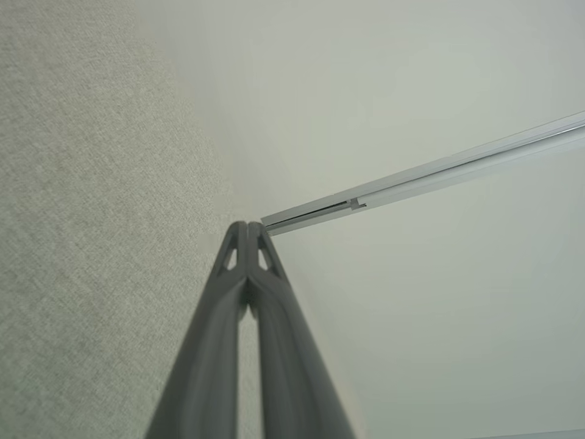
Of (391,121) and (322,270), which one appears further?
(322,270)

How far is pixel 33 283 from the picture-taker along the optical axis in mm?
124

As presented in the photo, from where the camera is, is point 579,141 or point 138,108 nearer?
point 138,108

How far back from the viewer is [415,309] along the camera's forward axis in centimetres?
88.4

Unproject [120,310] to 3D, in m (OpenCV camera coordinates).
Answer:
(-0.098, 0.052, 0.163)

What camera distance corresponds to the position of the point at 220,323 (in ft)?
0.217

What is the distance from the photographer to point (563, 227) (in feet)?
2.251

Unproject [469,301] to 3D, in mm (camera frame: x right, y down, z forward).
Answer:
(463, 215, 847)

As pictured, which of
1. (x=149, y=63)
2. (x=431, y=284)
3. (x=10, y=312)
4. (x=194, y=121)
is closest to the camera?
(x=10, y=312)

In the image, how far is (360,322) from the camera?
0.934 m

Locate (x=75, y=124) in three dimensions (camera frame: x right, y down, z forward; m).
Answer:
(-0.136, -0.060, 0.170)

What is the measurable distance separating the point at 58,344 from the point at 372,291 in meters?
0.831

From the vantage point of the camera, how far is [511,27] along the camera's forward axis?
55.7 cm

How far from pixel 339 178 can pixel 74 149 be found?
0.612 metres

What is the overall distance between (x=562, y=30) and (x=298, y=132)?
506 mm

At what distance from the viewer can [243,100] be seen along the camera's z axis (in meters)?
0.642

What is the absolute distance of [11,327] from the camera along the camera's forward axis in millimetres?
111

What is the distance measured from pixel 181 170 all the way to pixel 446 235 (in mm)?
695

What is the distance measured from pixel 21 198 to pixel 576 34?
838 millimetres

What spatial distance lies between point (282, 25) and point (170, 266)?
21.67 inches

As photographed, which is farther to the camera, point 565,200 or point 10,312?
point 565,200

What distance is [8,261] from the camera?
0.382ft

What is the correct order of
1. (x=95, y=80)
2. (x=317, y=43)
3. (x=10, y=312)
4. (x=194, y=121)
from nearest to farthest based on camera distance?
(x=10, y=312), (x=95, y=80), (x=194, y=121), (x=317, y=43)
